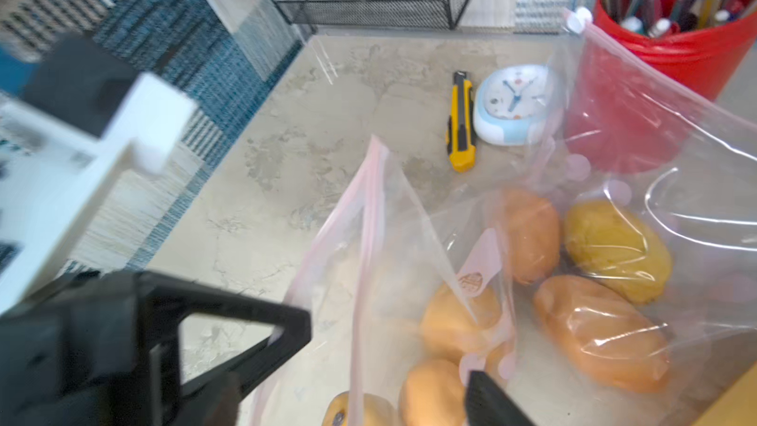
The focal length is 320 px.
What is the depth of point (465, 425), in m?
0.204
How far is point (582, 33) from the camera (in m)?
0.256
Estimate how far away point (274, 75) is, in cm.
71.7
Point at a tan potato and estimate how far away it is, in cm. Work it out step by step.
Position in the image: (612, 343)
Edge pixels: (576, 366), (629, 304)
Apparent span = sqrt((629 - 576)**2 + (366 - 304)**2) = 82 px
Real span ~ 5.7 cm
Depth = focal length * real span / apparent span = 320 * 5.7 / 82 = 22.2 cm
